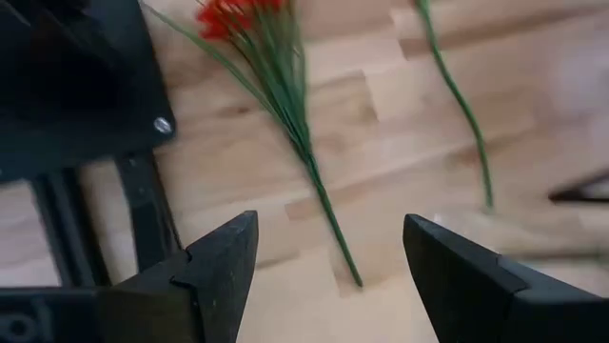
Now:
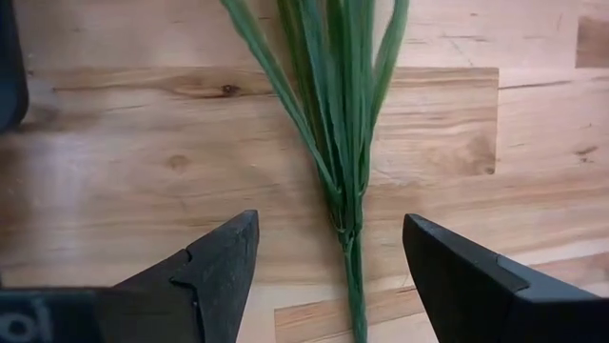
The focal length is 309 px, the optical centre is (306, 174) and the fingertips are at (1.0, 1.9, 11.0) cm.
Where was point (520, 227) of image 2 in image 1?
[403, 143]
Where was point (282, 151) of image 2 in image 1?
[270, 130]
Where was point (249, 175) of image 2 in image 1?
[259, 143]
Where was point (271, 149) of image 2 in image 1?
[266, 130]
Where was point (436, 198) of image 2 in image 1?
[349, 137]
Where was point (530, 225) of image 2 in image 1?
[409, 142]
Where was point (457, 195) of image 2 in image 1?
[360, 134]
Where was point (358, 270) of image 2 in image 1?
[319, 180]
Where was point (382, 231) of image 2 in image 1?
[326, 157]
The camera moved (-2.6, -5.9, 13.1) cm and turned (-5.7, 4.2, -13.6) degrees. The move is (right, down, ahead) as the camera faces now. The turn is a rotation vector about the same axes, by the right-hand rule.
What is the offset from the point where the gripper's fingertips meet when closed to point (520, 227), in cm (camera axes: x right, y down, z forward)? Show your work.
In image 1: (403, 143)
Lens distortion: small
Corrected for the turn = (403, 143) rotated by (5.7, -4.2, 13.6) degrees = (388, 134)
Shift in x = 388 - 520 = -132 px
Pixels from centre = 388 - 306 = 82 px
Depth = (focal length × move right - pixels from centre × move ahead) / shift = (309 × (-2.6) - 82 × 13.1) / (-132) = (-803.4 - 1074.2) / (-132) = -1877.6 / (-132) = 14.2 cm
Right of the camera ≈ 10.0 cm
Down from the camera ≈ 2.5 cm
Offset = (right, down, depth) - fingertips = (10.0, 2.5, 14.2) - (1.0, 1.9, 11.0) = (9.0, 0.6, 3.2) cm
Is that point where the fingertips would close? no
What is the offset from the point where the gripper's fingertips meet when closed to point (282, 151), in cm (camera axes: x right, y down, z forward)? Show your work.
In image 1: (270, 130)
Lens distortion: small
Corrected for the turn = (270, 130) rotated by (5.7, -4.2, 13.6) degrees = (261, 87)
Shift in y = 87 - 151 = -64 px
Pixels from centre = 87 - 174 = -87 px
Depth = (focal length × move down - pixels from centre × move ahead) / shift = (309 × (-5.9) - (-87) × 13.1) / (-64) = (-1823.1 - (-1139.7)) / (-64) = -683.4 / (-64) = 10.7 cm
Right of the camera = (x - centre x) × depth / focal length = (282 - 306) × 10.7 / 309 = -0.8 cm
Down from the camera = (y - centre y) × depth / focal length = (151 - 174) × 10.7 / 309 = -0.8 cm
Offset = (right, down, depth) - fingertips = (-0.8, -0.8, 10.7) - (1.0, 1.9, 11.0) = (-1.8, -2.7, -0.3) cm
Is that point where the fingertips would close? no
